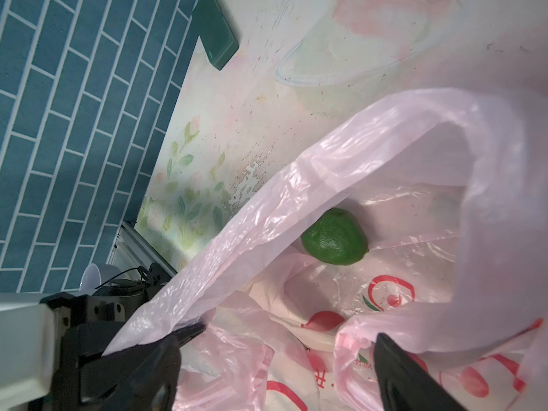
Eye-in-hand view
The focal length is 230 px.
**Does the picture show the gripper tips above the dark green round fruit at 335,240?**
no

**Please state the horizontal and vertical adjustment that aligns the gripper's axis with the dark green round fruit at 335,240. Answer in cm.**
7 to the right / 6 down

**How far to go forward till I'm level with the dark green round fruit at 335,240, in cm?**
16

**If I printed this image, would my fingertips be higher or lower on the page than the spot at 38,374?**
higher

